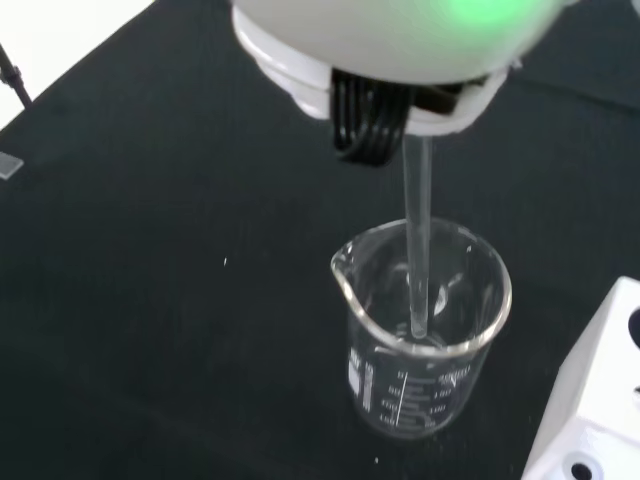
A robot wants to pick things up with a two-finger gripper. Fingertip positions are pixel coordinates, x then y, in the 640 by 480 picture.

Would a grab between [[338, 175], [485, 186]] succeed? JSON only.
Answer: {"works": true}

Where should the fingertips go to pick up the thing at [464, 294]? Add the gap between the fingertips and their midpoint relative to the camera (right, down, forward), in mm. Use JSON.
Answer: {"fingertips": [[365, 199], [451, 211]], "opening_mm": 30, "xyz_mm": [30, -12, 214]}

